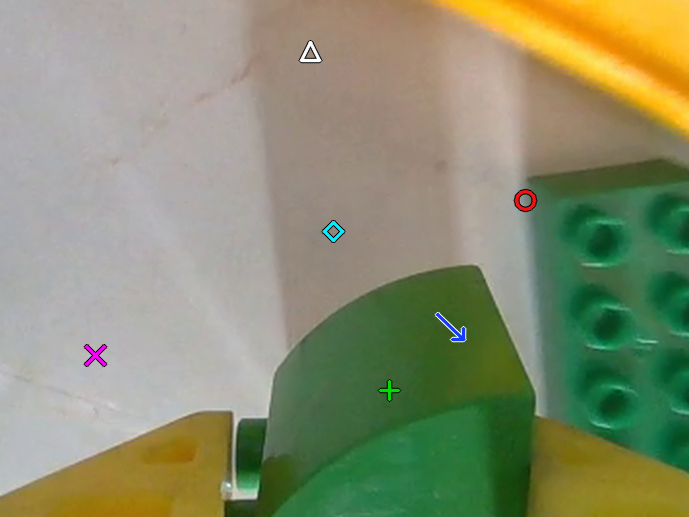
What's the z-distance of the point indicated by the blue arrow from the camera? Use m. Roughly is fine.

0.09 metres

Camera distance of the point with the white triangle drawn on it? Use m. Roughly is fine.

0.15 metres

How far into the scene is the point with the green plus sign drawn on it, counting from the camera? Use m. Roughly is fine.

0.08 metres

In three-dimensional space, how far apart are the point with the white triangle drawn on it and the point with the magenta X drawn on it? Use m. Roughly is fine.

0.08 metres

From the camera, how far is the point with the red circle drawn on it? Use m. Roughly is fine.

0.16 metres

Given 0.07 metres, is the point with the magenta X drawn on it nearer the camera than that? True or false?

False

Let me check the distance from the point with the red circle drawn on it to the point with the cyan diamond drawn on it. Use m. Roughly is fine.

0.04 metres

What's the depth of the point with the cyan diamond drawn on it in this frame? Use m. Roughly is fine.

0.16 metres

